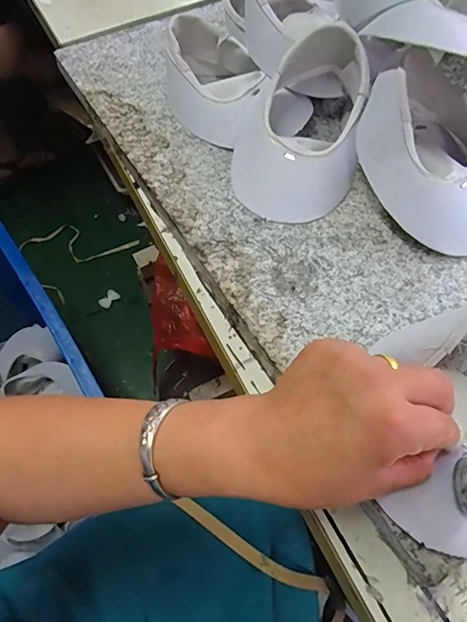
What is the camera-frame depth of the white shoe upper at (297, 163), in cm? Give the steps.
Opposite edges: (340, 21), (274, 222)
Actual size across the view ≈ 17.6 cm
Size in pixels = √((340 − 274)² + (222 − 21)²) = 212 px
Focal length ≈ 440 px
Distance = focal length × actual size / size in pixels = 440 × 17.6 / 212 = 36.5 cm
